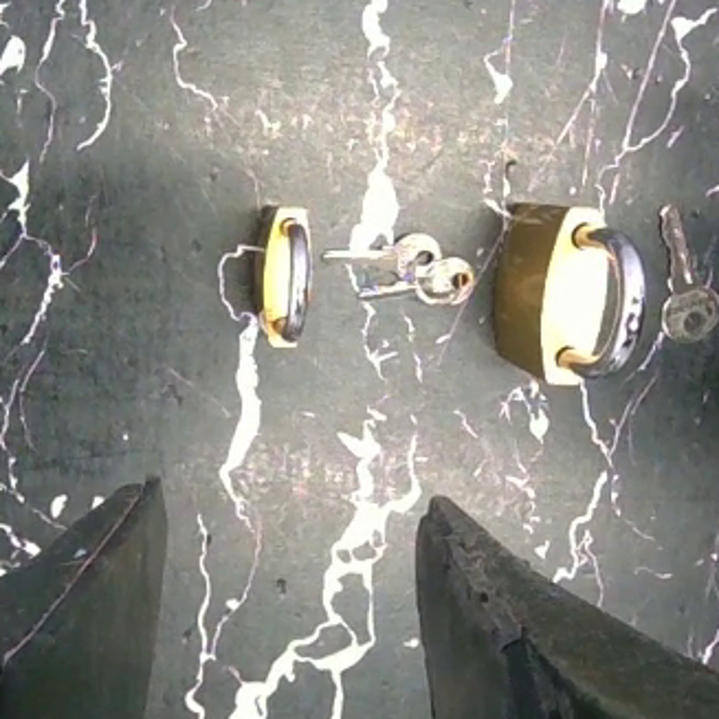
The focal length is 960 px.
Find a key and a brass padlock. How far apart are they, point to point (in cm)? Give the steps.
Key: pixel (689, 315), depth ~ 29.9 cm
Brass padlock: pixel (559, 333), depth ~ 25.4 cm
Difference in the image plane ~ 5.4 cm
Depth difference = 29.9 - 25.4 = 4.5 cm
Straight-line distance = sqrt(difference in the image plane**2 + depth difference**2) = sqrt(5.4**2 + 4.5**2) = 7.0 cm
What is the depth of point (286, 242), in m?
0.246
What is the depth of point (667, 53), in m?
0.281
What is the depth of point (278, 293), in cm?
24.9
